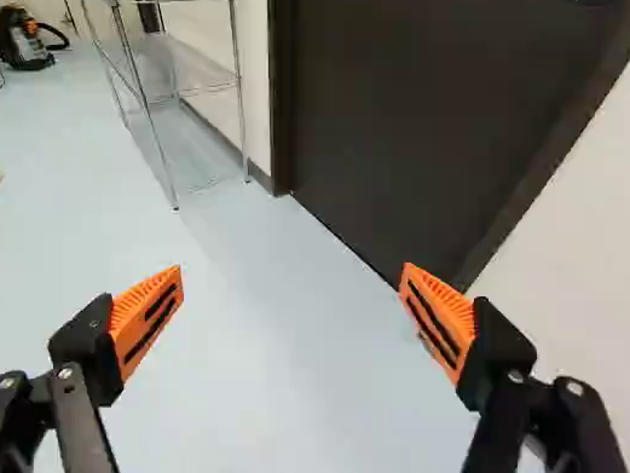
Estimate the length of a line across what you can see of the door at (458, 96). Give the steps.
Actual size ≈ 86.9 cm
Edge pixels: (294, 96), (605, 96)
Size in the image = 605 − 294 = 311 px
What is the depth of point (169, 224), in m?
1.322
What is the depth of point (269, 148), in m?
1.330
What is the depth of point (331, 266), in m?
1.146
